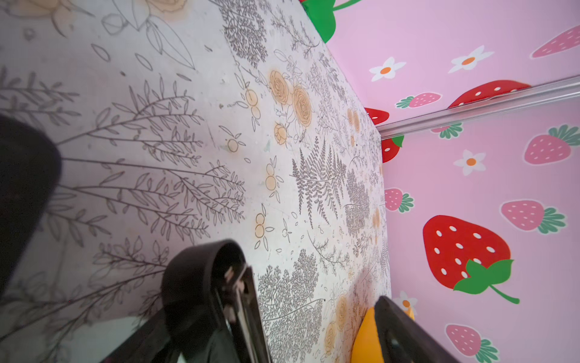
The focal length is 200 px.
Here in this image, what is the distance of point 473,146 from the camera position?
20.89 inches

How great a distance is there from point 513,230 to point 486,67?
351 mm

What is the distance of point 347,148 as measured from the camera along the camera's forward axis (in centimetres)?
33.2

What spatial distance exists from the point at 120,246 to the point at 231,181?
2.50 inches

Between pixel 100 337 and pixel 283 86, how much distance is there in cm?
19.2

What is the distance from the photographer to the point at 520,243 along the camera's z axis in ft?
1.528

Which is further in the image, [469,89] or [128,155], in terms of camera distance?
[469,89]

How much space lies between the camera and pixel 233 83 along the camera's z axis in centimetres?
13.7

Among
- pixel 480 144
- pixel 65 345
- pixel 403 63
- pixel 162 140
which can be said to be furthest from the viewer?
pixel 480 144

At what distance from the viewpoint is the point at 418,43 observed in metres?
0.337

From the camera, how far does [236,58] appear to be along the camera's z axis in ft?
0.463

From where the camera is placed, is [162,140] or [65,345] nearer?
[65,345]

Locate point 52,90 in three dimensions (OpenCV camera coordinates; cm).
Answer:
(-7.8, -3.2, 6.9)

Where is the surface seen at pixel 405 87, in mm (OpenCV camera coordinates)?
(278, -214, 454)

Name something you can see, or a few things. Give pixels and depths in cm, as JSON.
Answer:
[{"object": "yellow tray", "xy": [366, 339], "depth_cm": 27.5}]

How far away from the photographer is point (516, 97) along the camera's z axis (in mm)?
475

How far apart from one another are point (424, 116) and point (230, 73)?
63.1 centimetres

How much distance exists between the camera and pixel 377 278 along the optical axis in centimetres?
43.4
